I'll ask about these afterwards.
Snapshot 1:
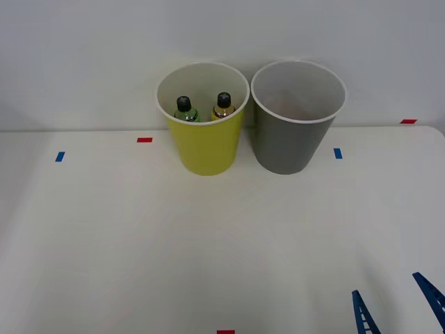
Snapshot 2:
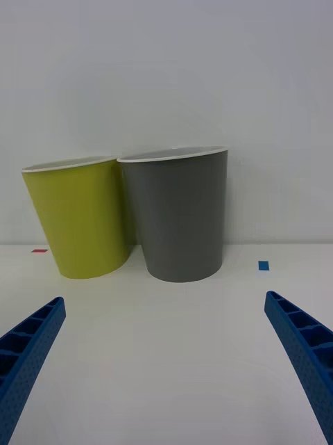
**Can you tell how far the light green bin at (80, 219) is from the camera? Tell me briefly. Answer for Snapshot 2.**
About 50.2 centimeters.

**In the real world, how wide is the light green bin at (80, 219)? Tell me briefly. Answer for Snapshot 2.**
roughly 16.8 centimeters

